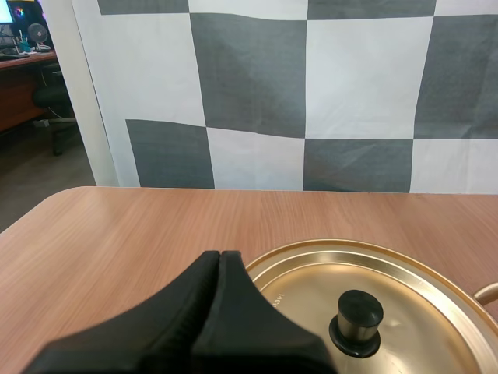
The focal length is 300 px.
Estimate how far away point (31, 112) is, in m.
2.62
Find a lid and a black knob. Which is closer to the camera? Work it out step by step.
Lid: pixel (403, 319), depth ≈ 18.9 cm
Black knob: pixel (353, 331), depth ≈ 15.3 cm
Depths: 15.3 < 18.9
Closer: black knob
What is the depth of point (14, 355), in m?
0.24
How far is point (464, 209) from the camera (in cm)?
39.8
